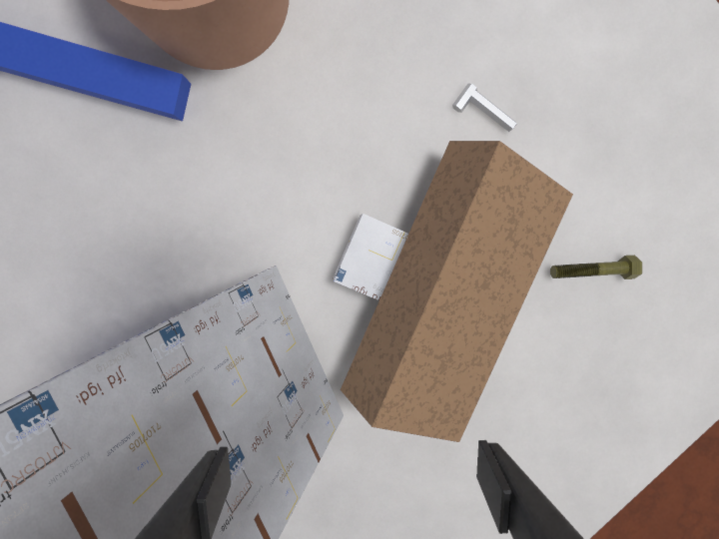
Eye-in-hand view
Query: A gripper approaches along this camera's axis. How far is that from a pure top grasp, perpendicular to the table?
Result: 7 deg.
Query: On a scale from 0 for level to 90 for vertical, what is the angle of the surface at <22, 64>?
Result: 0 deg.
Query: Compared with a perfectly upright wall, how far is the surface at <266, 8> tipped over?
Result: 4 deg.
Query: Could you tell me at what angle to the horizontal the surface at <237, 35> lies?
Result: 86 deg.
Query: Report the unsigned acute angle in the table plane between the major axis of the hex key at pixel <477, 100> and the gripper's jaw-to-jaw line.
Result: 37 deg.
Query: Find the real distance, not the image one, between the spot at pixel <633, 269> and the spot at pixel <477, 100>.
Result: 16.5 cm.
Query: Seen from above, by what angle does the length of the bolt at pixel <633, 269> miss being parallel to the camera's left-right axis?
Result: 3 deg.
